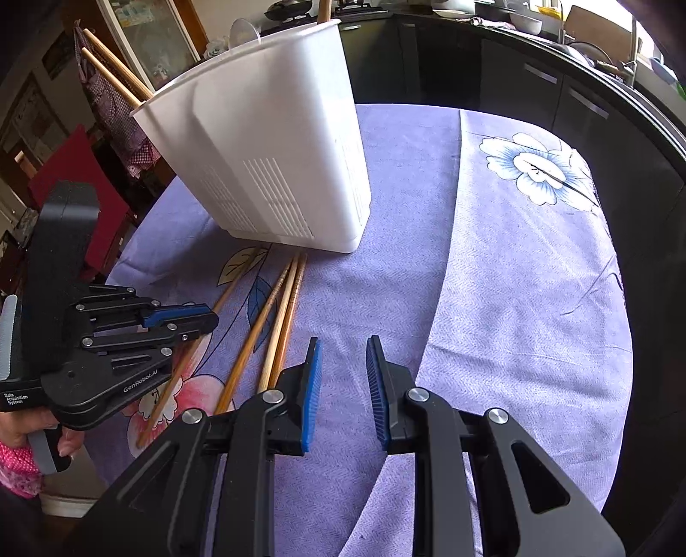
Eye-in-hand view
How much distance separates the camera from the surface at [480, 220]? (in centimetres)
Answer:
19.6
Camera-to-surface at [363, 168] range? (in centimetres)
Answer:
17.3
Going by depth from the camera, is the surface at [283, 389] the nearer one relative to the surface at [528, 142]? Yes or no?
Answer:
Yes
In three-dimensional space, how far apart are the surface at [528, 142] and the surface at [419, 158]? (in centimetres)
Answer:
16.1
